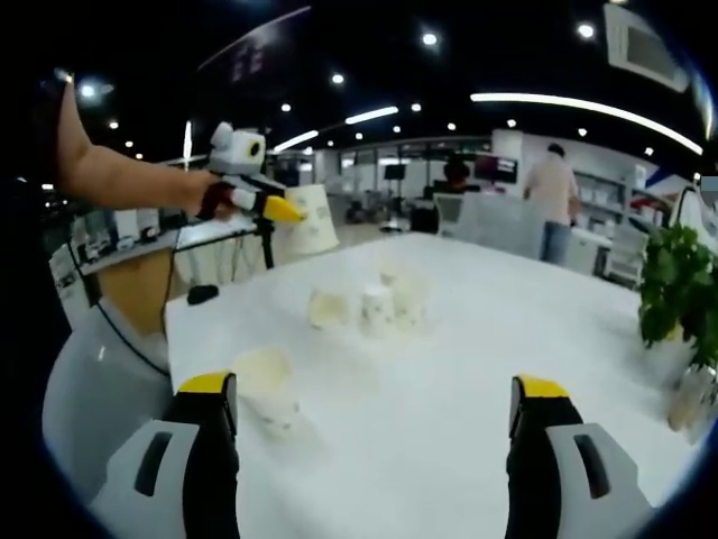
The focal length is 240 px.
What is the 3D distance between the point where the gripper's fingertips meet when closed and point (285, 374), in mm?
130

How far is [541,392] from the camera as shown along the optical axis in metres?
0.07

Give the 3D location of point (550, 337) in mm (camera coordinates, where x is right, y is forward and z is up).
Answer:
(368, 372, -132)

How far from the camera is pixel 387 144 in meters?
5.25

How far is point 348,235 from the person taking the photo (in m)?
4.85

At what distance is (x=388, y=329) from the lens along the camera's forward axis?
0.41m

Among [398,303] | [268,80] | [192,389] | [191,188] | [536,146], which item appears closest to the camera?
[192,389]

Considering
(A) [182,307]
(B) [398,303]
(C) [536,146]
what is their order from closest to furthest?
(B) [398,303], (A) [182,307], (C) [536,146]

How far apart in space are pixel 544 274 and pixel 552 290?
15.1 centimetres

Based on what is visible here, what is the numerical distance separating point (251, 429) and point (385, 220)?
19.125 feet

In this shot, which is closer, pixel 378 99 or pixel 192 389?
pixel 192 389

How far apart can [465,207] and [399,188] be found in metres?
4.80

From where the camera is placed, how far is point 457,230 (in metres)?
1.15

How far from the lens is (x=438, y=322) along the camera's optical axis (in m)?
0.45

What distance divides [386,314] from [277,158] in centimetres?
610.7

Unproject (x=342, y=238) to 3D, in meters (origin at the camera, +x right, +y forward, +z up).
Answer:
(-0.536, 4.614, 0.669)

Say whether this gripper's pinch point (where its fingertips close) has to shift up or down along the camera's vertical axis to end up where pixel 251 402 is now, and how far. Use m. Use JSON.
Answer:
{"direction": "down", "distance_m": 0.066}

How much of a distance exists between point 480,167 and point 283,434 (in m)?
3.09

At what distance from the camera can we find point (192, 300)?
1.584 feet

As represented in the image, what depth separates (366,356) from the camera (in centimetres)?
36.1

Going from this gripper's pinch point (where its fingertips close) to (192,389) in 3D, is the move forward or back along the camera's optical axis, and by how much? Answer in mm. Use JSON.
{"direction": "back", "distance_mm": 55}

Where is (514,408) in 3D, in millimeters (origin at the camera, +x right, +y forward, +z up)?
(64, 79, -60)

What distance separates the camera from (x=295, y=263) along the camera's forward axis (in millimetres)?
786

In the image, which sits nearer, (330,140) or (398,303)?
(398,303)

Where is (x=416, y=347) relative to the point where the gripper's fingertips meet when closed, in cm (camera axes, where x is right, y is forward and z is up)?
(6.7, 25.3, -7.0)

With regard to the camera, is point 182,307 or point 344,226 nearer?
point 182,307

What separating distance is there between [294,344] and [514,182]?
3.17m
